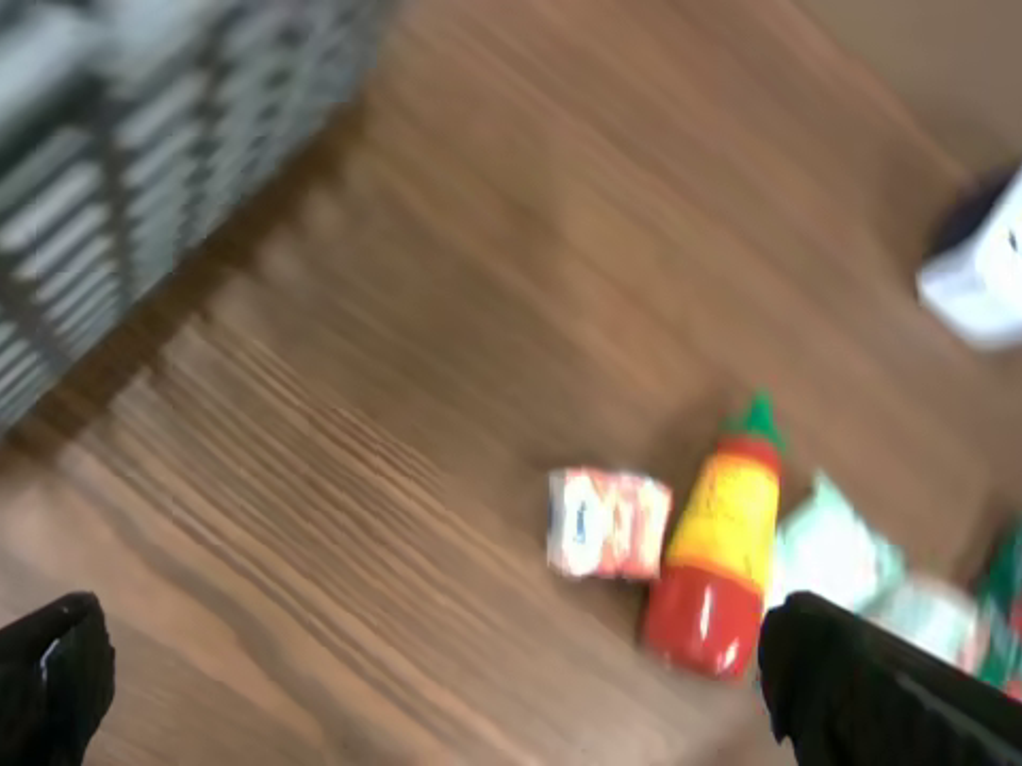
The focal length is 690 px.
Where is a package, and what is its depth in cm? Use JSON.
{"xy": [607, 503], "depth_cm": 39.1}
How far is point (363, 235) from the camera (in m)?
0.408
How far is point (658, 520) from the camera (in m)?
0.398
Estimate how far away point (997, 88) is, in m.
0.549
